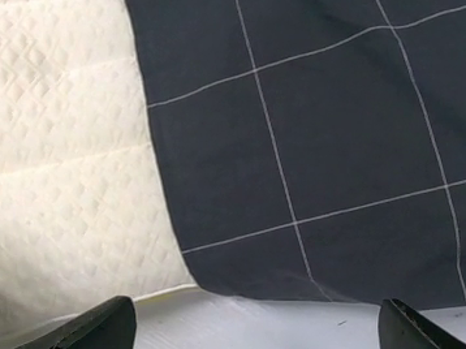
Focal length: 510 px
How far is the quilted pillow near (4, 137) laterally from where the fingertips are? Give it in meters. Left: 0.173 metres.
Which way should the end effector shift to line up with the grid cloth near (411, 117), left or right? Right.
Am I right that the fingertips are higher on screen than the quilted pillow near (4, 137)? No.
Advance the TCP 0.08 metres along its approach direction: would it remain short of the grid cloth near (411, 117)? Yes.
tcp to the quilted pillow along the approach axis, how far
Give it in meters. 0.192 metres.
